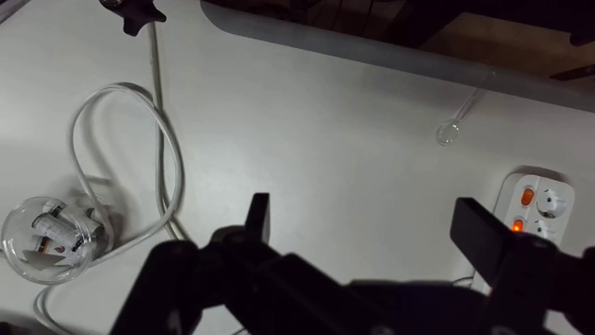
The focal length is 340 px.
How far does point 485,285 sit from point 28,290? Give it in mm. 679
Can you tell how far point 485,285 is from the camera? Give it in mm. 475
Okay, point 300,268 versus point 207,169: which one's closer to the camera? point 300,268
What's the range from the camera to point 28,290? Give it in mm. 527
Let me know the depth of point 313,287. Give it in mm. 86
